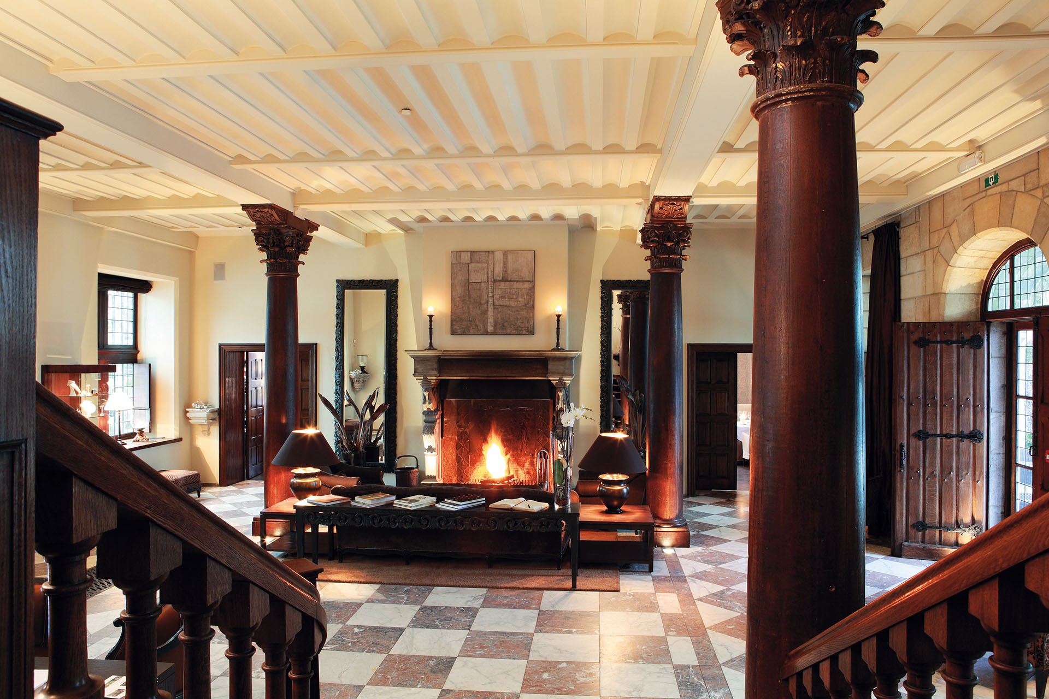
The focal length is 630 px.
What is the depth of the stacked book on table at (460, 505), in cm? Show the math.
Edges: (435, 505), (484, 503)
True span ≈ 41.0 cm
Span in the image = sqrt((484 - 435)^2 + (505 - 503)^2) = 49 px
Distance = focal length * true span / span in the image = 630 * 41.0 / 49 = 527.1 cm
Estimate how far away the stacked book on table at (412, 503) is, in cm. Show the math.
Edges: (395, 507), (435, 497)
True span ≈ 34.7 cm
Span in the image = sqrt((435 - 395)^2 + (507 - 497)^2) = 41 px
Distance = focal length * true span / span in the image = 630 * 34.7 / 41 = 533.2 cm
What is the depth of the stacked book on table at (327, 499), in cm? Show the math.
Edges: (306, 502), (348, 497)
True span ≈ 36.7 cm
Span in the image = sqrt((348 - 306)^2 + (502 - 497)^2) = 42 px
Distance = focal length * true span / span in the image = 630 * 36.7 / 42 = 550.5 cm
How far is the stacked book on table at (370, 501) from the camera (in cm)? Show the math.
Edges: (350, 503), (395, 495)
True span ≈ 39.1 cm
Span in the image = sqrt((395 - 350)^2 + (503 - 495)^2) = 46 px
Distance = focal length * true span / span in the image = 630 * 39.1 / 46 = 535.5 cm
